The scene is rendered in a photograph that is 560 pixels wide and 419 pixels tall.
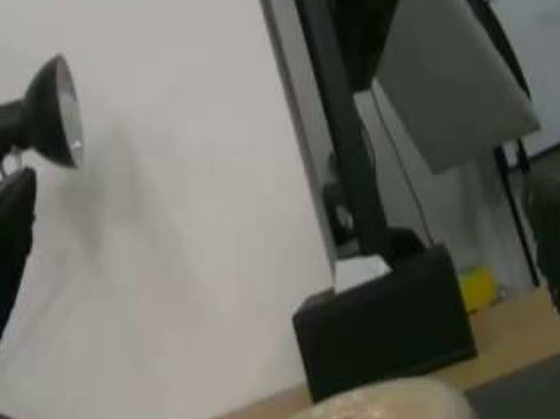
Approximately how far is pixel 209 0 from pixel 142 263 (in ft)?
1.139

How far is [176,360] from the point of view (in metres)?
0.916

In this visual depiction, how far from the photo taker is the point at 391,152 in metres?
2.914

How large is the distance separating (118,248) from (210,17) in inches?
13.04

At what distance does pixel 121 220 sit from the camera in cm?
92.2

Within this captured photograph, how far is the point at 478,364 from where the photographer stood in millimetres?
650

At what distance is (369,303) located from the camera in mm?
701

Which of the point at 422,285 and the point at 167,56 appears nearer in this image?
the point at 422,285

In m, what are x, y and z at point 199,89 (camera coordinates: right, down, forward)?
(-0.134, -0.148, 0.893)

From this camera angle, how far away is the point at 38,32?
92.1 cm

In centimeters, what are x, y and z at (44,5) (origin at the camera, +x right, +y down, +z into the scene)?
(-41.5, -26.9, 91.7)

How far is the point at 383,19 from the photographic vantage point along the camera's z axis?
1.022m

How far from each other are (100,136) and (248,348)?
0.367m

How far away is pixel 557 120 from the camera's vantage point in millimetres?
2580

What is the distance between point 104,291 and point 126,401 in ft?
0.474

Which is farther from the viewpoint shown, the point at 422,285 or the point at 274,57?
the point at 274,57

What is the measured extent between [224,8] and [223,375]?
447 millimetres

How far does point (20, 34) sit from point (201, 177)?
1.267 feet

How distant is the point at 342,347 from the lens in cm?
70.8

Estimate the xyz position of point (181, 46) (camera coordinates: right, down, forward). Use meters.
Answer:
(-0.165, -0.202, 0.893)
